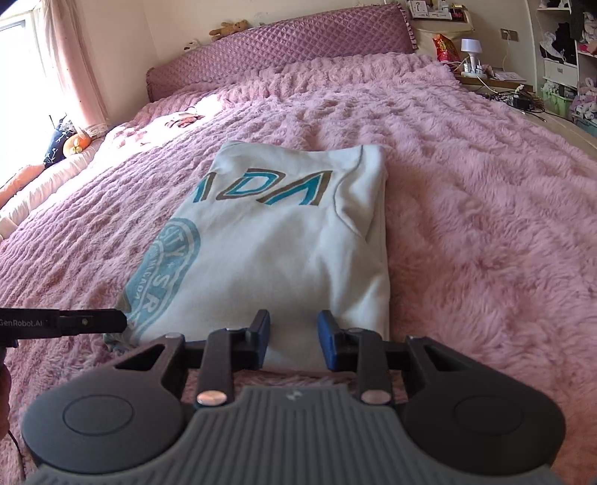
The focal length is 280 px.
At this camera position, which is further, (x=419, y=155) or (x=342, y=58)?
(x=342, y=58)

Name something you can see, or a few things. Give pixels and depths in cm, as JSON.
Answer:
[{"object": "quilted purple headboard", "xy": [299, 49], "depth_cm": 151.4}, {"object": "white lamp", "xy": [471, 52], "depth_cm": 84.2}, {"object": "bedside table", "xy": [496, 83], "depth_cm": 81.8}, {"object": "shirt", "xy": [295, 239], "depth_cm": 19.3}]

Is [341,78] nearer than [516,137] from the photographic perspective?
No

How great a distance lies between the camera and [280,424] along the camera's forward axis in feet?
0.15

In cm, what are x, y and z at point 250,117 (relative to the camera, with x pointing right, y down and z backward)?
(-17.0, -51.5, -98.6)

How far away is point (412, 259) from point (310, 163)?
7.71 inches

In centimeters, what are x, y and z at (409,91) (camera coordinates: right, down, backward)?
(37.9, -52.8, -76.3)

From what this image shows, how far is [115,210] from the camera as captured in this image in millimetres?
489

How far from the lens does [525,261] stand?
149 mm

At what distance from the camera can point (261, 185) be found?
311mm

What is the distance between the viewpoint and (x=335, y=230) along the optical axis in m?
0.18

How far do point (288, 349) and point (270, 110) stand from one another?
1089mm

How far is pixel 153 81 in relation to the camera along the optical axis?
1.81m

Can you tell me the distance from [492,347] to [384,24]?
1.96 meters

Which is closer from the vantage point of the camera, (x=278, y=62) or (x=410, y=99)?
(x=410, y=99)

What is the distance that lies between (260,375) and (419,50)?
1.99 metres

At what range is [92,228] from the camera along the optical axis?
43.4cm

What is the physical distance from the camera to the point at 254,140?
0.60 m
